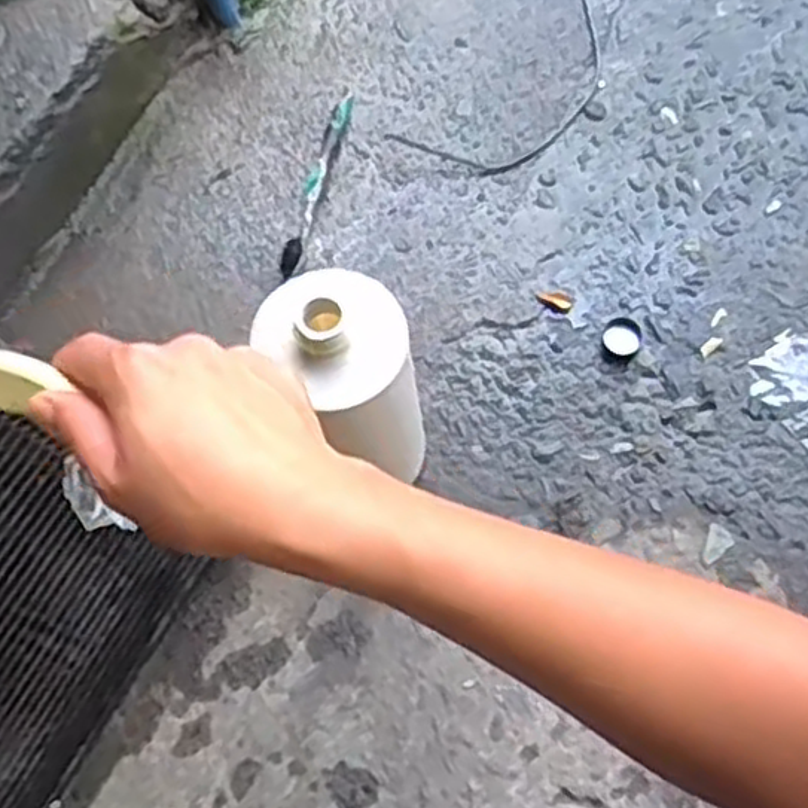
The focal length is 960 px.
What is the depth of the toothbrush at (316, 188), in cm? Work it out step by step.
Edge pixels: (348, 95), (283, 279)
Physical size across the line of sight ≈ 15.1 cm
Size in the image = √((348 - 283)² + (279 - 95)²) = 195 px
Depth = focal length × physical size / size in the image = 960 × 15.1 / 195 = 74.3 cm
